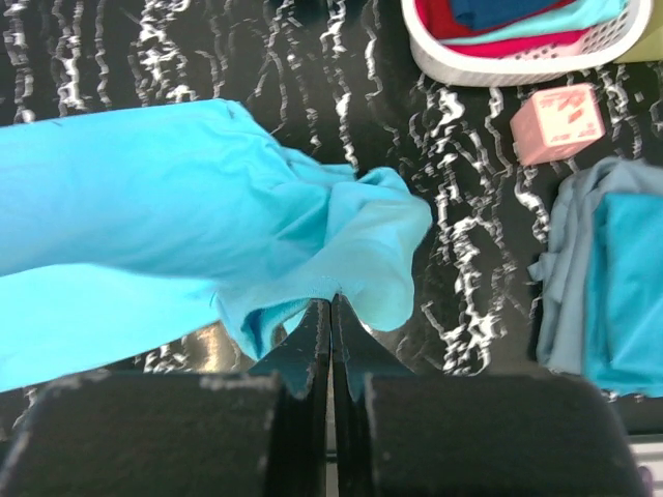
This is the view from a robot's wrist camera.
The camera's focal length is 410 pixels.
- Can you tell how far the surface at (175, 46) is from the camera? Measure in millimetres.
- 477 millimetres.
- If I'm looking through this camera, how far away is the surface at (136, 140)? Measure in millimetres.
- 439 millimetres.
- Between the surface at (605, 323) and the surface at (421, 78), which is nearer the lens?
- The surface at (605, 323).
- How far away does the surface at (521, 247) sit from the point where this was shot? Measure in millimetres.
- 457 millimetres.
